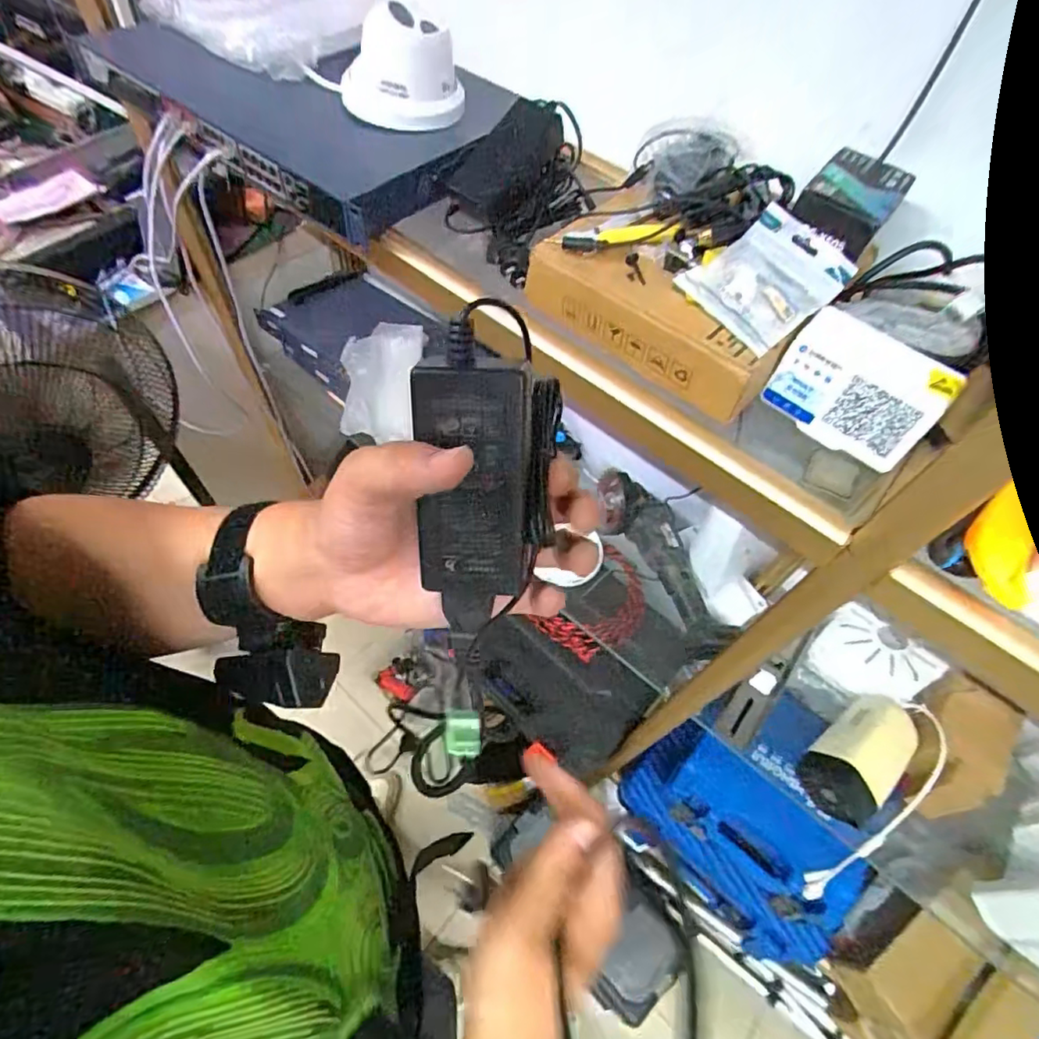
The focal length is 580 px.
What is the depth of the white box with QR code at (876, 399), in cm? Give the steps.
Edges: (786, 350), (932, 429)
True size ≈ 12.6 cm
Size in pixels = √((932 − 786)² + (429 − 350)²) = 166 px
Distance = focal length × true size ÷ size in pixels = 580 × 12.6 ÷ 166 = 44.0 cm
